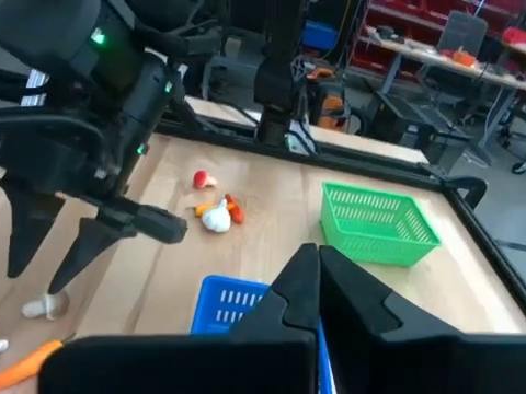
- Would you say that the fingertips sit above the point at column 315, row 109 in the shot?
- No.
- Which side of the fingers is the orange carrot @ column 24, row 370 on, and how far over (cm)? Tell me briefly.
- Something like 20.9 cm to the left.
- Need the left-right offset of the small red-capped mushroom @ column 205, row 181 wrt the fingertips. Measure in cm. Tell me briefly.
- I'd say 12.3 cm to the left.
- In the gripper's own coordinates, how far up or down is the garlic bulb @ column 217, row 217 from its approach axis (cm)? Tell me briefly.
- Go 12.3 cm down.
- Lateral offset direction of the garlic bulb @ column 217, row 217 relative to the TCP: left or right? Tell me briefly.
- It's left for the garlic bulb @ column 217, row 217.
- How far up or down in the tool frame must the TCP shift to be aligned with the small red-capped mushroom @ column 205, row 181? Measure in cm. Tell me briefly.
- Move 10.0 cm down.
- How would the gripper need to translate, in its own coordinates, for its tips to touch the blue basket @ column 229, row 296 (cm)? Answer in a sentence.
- The blue basket @ column 229, row 296 is 6.2 cm to the left, 14.8 cm down and 18.8 cm forward.
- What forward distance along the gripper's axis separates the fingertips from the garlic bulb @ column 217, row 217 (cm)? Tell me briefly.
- 31.7 cm forward.
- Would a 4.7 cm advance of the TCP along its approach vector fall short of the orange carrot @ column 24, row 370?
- Yes.
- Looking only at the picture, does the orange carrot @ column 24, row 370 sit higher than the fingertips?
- No.
